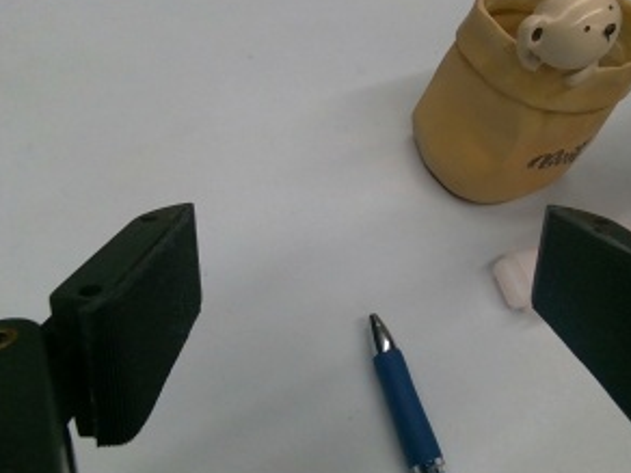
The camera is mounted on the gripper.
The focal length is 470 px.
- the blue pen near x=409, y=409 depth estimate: 16 centimetres.
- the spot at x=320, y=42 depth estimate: 28 centimetres.
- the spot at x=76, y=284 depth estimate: 7 centimetres.
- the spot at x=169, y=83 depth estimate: 25 centimetres.
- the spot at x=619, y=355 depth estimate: 8 centimetres.
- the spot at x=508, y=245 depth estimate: 21 centimetres.
